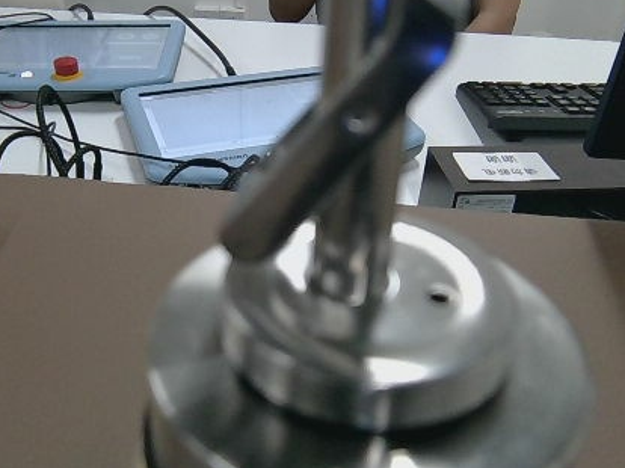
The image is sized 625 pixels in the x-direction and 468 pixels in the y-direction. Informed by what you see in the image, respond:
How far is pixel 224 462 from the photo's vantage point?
0.423ft

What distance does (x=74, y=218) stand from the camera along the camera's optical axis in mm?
454

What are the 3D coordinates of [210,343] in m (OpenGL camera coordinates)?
(-0.022, -0.024, -0.150)

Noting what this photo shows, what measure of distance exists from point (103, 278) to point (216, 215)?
94 millimetres

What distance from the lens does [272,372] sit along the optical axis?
134 millimetres

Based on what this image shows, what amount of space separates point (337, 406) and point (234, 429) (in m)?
0.021

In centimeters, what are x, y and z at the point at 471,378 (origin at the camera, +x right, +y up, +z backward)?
(2.9, -2.7, -13.2)

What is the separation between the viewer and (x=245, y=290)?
14.5 cm

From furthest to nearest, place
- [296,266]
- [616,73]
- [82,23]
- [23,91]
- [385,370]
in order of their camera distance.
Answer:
[82,23]
[23,91]
[616,73]
[296,266]
[385,370]

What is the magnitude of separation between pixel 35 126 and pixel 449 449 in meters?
0.747

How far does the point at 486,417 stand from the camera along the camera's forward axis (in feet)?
0.455

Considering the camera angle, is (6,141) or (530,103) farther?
(530,103)

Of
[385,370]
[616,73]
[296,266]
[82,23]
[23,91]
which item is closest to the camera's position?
[385,370]

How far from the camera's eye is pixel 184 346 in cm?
15.0

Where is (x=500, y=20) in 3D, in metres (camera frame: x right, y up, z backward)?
(0.340, 0.389, -1.293)

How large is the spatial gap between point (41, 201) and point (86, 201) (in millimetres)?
31

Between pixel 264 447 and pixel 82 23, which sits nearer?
pixel 264 447

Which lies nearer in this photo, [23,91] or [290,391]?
[290,391]

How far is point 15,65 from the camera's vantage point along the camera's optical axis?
847 millimetres

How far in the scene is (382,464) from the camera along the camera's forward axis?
12.9cm

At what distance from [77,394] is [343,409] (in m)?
0.242

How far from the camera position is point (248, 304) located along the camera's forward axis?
0.469 ft

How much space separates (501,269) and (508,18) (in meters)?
1.256
